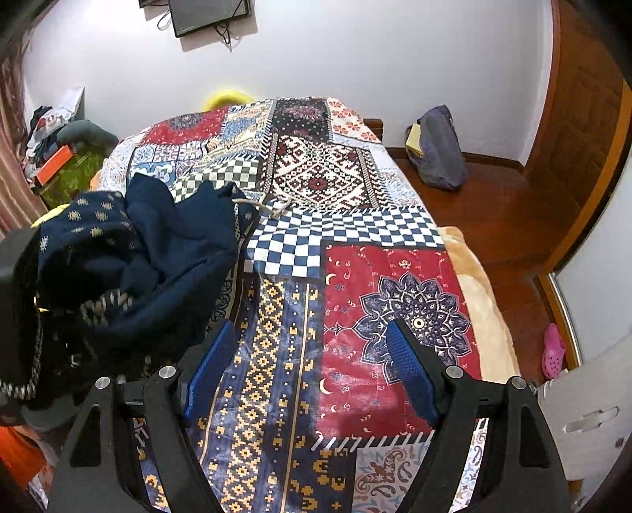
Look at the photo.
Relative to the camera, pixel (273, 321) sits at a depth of 22.8 cm.
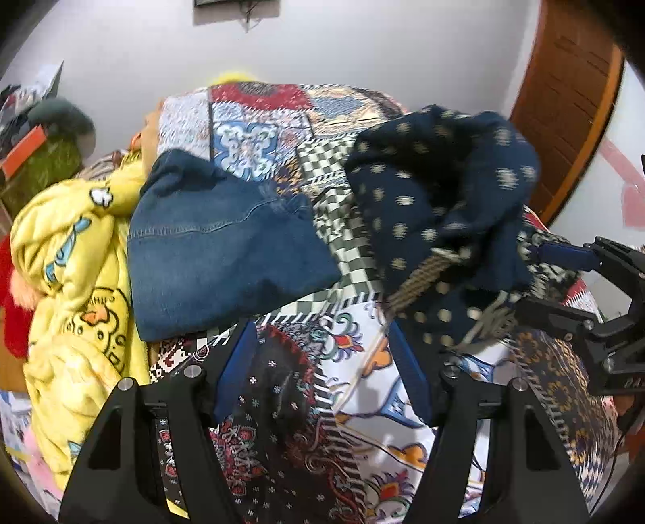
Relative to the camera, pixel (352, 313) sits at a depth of 21.1 cm.
